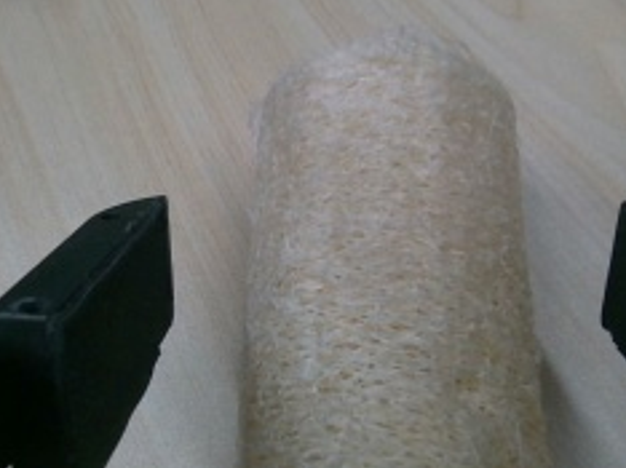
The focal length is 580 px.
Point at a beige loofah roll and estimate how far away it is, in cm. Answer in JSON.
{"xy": [397, 421], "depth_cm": 7.3}
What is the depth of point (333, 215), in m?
0.086
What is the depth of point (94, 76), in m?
0.160
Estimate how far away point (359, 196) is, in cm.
8.6
